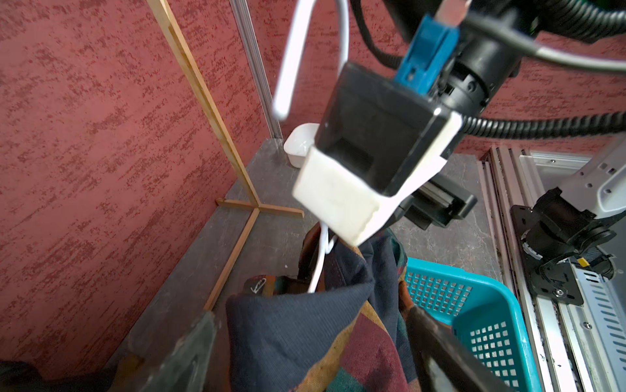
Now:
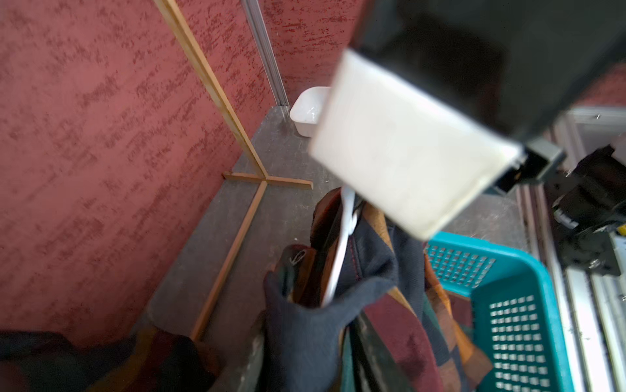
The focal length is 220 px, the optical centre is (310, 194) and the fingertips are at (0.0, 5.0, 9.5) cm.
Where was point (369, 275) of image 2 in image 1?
[348, 285]
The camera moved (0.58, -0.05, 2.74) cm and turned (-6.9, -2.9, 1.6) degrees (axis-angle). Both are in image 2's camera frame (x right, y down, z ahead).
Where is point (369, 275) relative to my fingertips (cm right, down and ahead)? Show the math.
Match in image 1: (348, 285)
Lens distortion: small, but non-square pixels can throw off triangulation
Depth by eye ≈ 9.8 cm
Right of the camera ≈ 2.6 cm
Down from the camera ≈ 3.4 cm
Offset = (right, down, depth) - fingertips = (2.6, 3.4, 9.8) - (0.0, 5.0, 9.5) = (2.6, -1.6, 0.3) cm
Between the fingers? maybe
